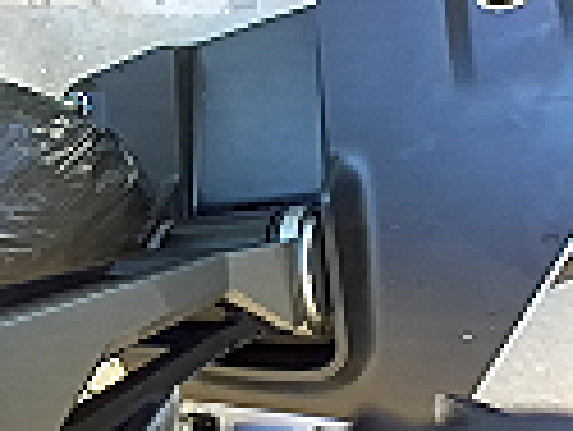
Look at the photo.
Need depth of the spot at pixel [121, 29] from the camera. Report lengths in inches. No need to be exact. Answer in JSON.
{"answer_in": 34}
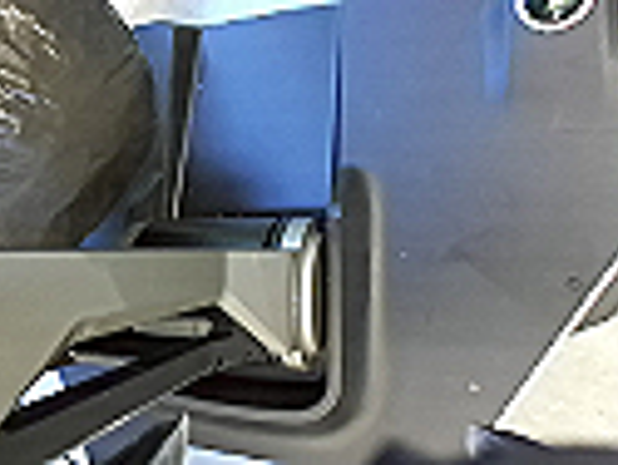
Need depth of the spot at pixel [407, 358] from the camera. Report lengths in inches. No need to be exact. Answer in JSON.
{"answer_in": 15}
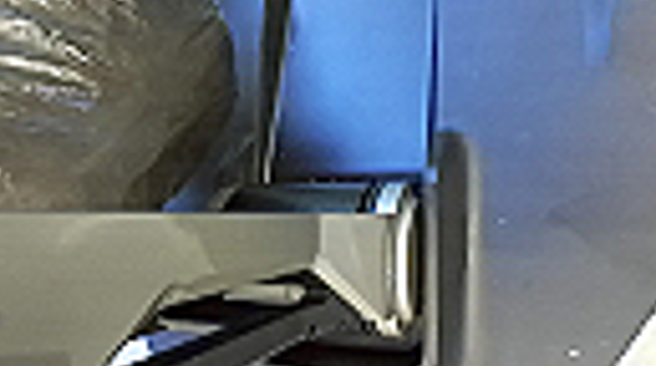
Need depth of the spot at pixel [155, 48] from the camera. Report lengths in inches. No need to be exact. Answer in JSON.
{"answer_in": 13}
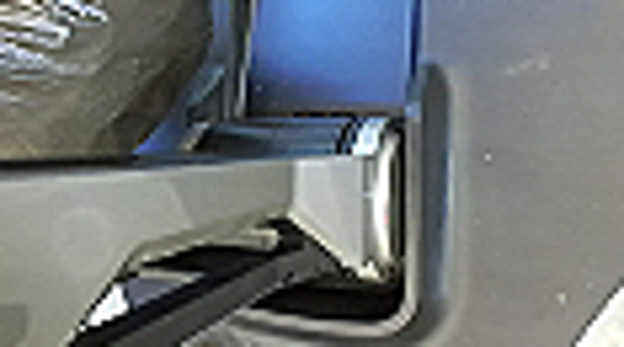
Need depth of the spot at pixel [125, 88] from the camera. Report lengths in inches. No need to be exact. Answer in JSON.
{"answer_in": 13}
